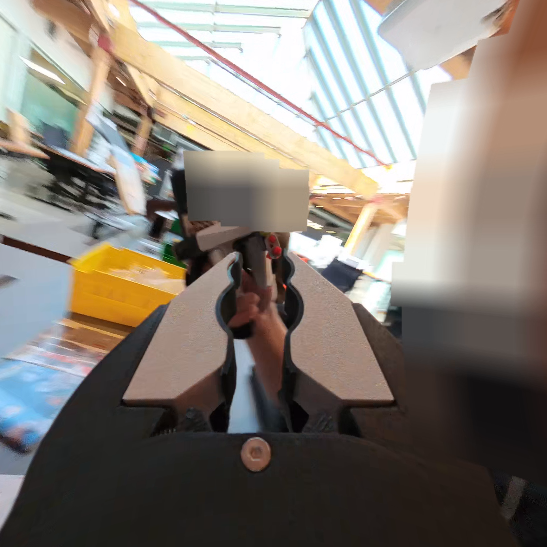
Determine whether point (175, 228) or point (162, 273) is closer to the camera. point (162, 273)
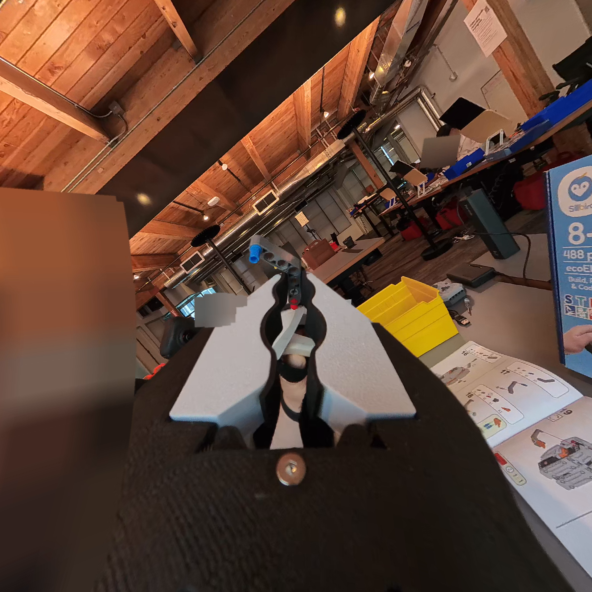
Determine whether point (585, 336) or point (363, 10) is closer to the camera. point (585, 336)
